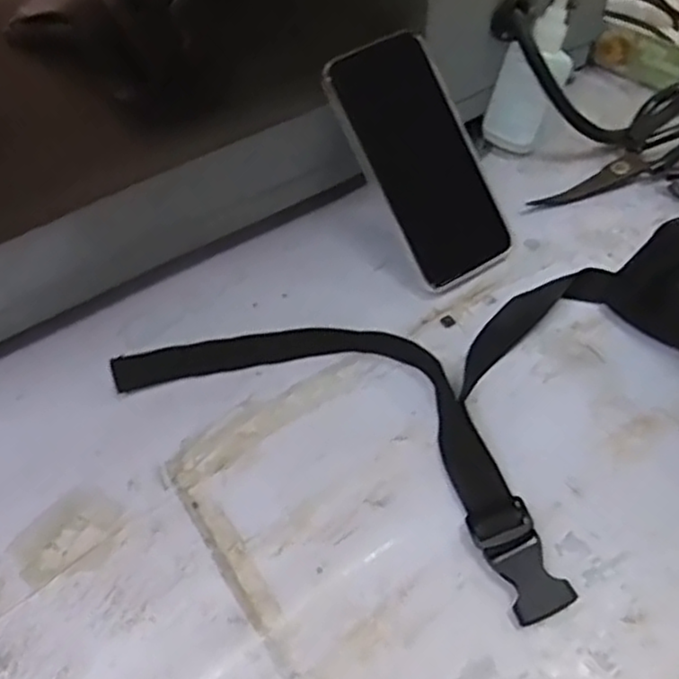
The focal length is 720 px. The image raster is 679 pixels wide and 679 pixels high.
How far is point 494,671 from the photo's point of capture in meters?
0.34

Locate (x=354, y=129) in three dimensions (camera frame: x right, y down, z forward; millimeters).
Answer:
(10, -136, 467)

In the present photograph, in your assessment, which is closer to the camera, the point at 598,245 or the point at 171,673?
the point at 171,673

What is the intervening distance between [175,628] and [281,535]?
0.07m

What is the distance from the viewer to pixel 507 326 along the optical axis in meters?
0.45

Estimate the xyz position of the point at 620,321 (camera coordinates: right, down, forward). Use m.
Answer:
(0.179, -0.011, 0.466)

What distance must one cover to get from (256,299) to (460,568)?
223 millimetres

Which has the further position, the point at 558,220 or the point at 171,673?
the point at 558,220

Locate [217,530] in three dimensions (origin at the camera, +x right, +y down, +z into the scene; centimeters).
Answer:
(-6.6, 10.4, 39.0)

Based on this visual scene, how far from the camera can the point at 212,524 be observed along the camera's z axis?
15.44 inches

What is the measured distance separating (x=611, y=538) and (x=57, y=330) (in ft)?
1.18

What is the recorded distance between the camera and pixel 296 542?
0.38 meters

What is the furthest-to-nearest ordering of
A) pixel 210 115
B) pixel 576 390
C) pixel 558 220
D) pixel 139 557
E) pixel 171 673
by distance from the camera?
pixel 558 220 > pixel 210 115 > pixel 576 390 > pixel 139 557 > pixel 171 673

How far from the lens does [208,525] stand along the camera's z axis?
0.39m

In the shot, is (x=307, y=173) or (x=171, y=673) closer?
(x=171, y=673)

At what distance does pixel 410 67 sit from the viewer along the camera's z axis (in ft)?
1.58

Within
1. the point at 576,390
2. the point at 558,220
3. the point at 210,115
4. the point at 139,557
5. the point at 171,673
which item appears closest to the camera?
the point at 171,673

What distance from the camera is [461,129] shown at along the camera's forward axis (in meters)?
0.49

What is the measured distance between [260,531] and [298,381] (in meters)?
0.10

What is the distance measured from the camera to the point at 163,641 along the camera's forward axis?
356mm

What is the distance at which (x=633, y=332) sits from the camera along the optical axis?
460 millimetres

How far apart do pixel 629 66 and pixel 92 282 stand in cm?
48.9

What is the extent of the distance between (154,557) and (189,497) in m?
0.04
